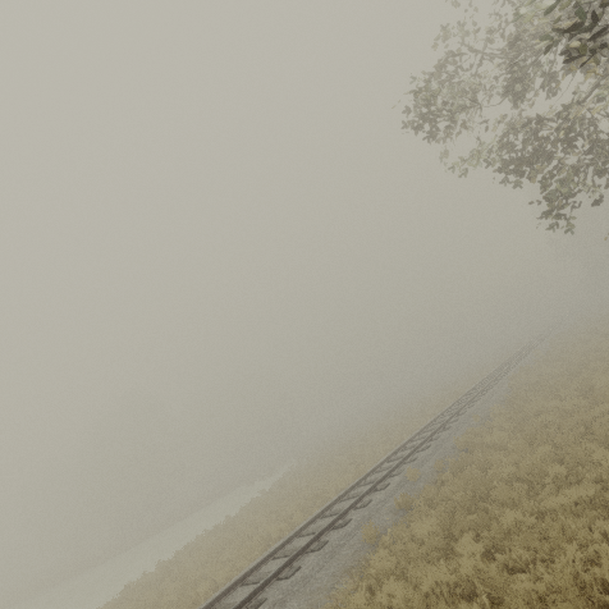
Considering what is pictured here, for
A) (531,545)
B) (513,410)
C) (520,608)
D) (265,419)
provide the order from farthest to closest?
(265,419) → (513,410) → (531,545) → (520,608)

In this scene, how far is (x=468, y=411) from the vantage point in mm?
20172

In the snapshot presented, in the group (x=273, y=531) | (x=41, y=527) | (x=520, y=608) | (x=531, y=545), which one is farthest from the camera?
(x=41, y=527)

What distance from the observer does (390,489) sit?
43.2 feet

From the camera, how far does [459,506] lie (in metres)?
9.39

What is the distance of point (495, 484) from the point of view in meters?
10.2

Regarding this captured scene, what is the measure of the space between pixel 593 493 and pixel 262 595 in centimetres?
749

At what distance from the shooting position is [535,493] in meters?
9.05

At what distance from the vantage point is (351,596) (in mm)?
8250

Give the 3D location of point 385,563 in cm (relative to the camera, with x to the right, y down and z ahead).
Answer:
(168, 538, 813)

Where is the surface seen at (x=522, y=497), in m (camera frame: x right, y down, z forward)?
(4.74, 4.21, 8.56)

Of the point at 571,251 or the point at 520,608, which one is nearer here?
the point at 520,608

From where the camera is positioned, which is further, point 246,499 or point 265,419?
point 265,419

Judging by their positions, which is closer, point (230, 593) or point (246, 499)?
point (230, 593)

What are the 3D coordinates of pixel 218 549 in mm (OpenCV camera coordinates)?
(-3970, 11354, 18318)

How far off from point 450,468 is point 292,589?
265 inches

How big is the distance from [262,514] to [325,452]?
15.5 meters

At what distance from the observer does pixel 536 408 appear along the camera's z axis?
50.3 feet
